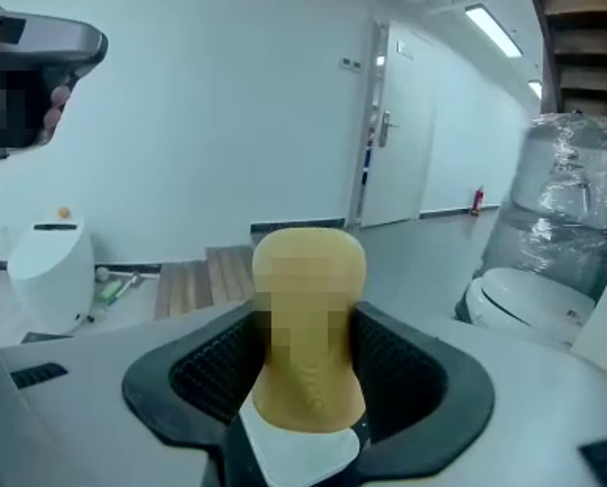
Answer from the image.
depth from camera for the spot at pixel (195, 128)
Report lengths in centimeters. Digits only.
142
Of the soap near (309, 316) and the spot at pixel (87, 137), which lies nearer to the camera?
soap near (309, 316)
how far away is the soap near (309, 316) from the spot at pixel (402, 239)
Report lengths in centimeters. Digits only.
234
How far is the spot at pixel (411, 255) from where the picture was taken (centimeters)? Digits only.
201
